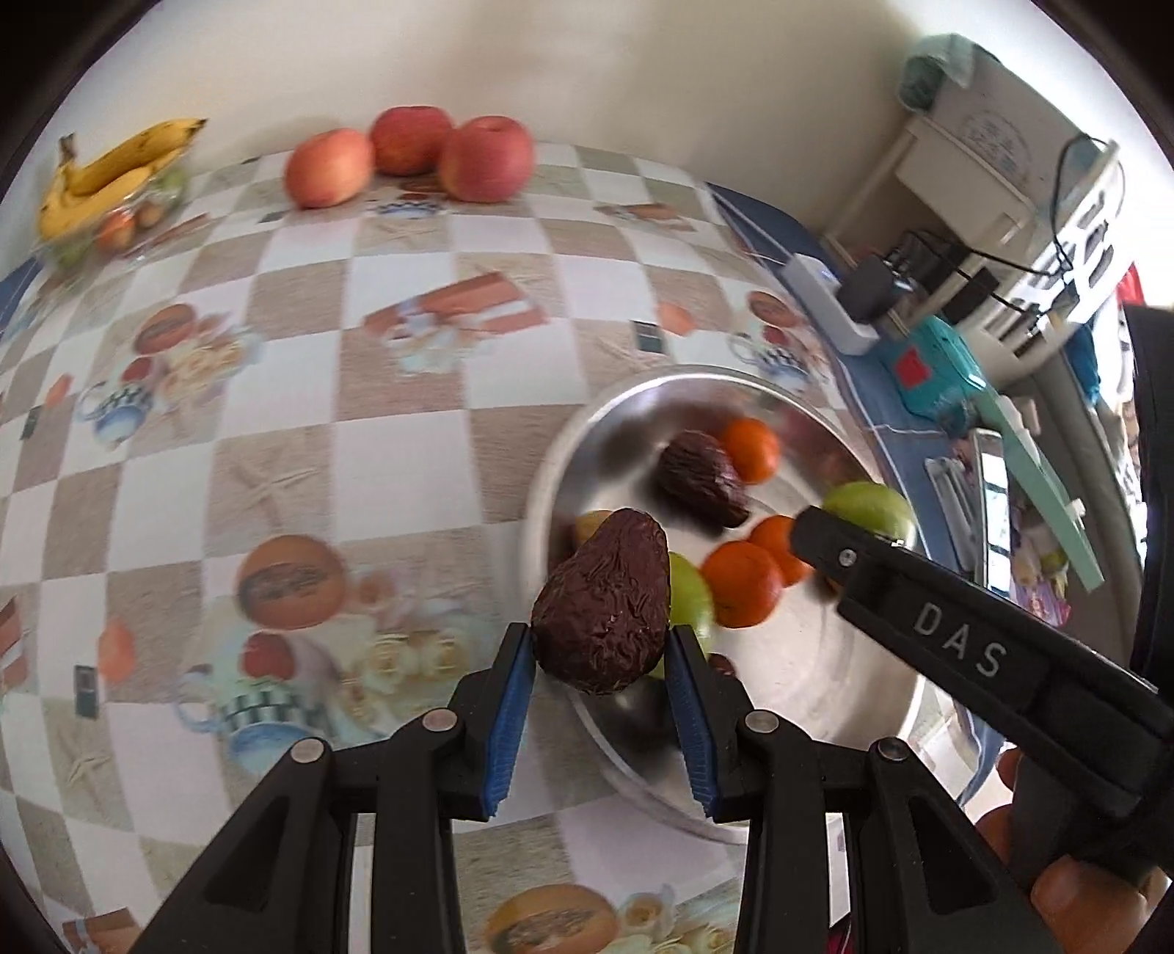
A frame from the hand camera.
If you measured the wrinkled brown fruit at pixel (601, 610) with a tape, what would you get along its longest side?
5.0 cm.

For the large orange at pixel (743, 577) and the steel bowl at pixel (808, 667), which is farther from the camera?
The steel bowl.

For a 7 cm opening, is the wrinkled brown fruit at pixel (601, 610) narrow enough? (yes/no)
Yes.

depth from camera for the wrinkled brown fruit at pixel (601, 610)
10.7 cm.

